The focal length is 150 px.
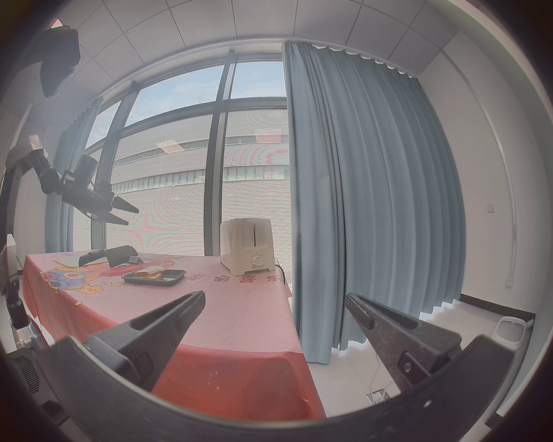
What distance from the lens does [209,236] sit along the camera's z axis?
3.223 feet

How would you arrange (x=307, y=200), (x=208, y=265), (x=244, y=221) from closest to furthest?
(x=244, y=221), (x=208, y=265), (x=307, y=200)

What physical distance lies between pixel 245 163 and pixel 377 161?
0.98m

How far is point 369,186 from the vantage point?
897 mm

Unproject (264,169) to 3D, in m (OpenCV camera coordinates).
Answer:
(-0.081, -0.378, 1.070)

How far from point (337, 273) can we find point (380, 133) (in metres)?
1.11

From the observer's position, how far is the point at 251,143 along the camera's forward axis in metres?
1.08

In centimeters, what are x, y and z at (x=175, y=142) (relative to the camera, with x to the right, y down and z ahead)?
(-90.0, -70.5, 109.8)

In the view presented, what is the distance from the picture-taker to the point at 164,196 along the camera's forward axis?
106.9 cm

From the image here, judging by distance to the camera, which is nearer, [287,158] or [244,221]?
[244,221]

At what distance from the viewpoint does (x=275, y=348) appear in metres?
0.13

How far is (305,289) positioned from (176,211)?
3.602 feet

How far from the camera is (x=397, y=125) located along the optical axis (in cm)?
92.8

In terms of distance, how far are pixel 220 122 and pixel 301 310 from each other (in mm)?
1496

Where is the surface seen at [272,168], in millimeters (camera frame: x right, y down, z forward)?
(-26, -388, 1070)

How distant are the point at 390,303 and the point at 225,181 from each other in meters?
1.56

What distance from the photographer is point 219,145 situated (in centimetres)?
105.6

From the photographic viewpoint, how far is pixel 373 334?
0.205ft

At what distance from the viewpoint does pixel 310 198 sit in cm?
82.9

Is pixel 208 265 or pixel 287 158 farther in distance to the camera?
pixel 287 158

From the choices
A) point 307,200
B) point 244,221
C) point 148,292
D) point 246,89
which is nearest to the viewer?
point 148,292

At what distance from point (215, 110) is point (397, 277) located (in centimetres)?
197.6
